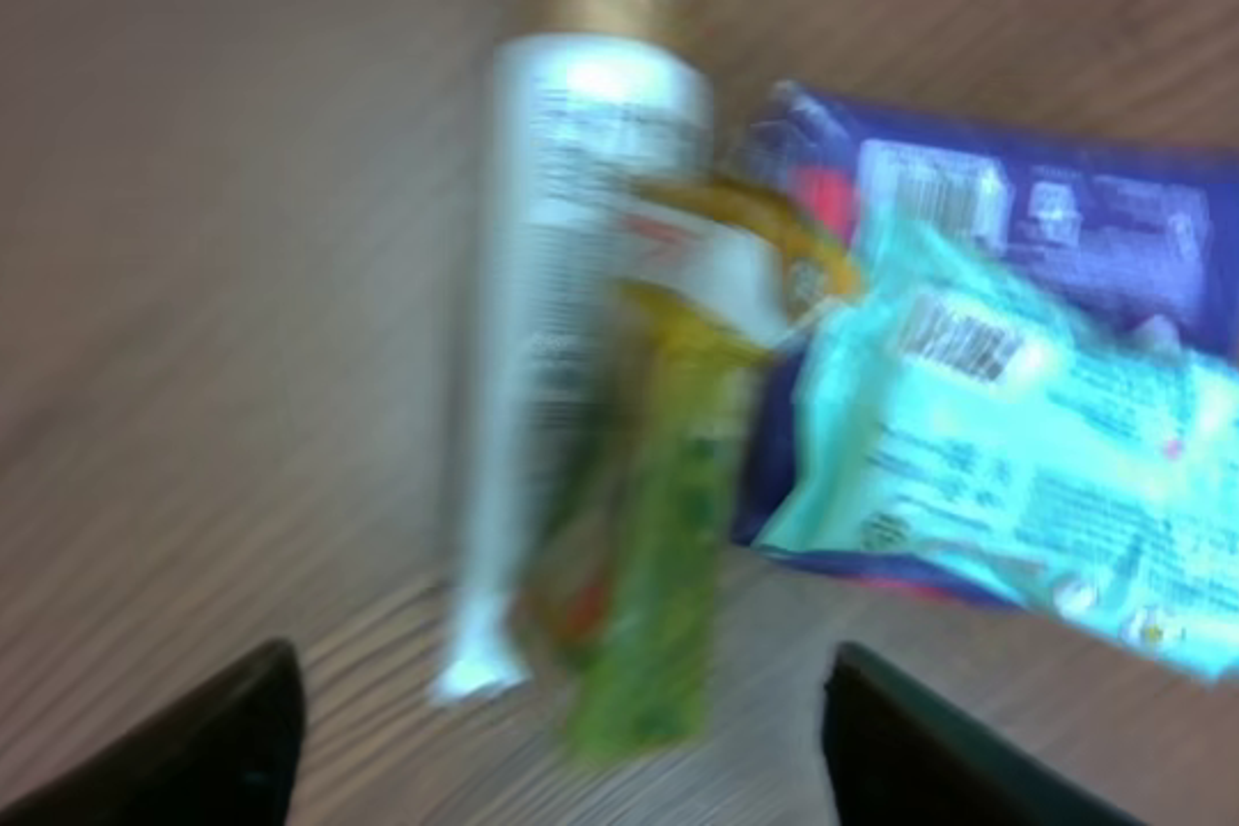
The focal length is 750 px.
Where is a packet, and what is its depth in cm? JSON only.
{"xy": [1038, 460], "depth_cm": 17.2}
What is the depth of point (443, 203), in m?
0.24
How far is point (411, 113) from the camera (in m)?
0.23
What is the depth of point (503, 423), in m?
0.22
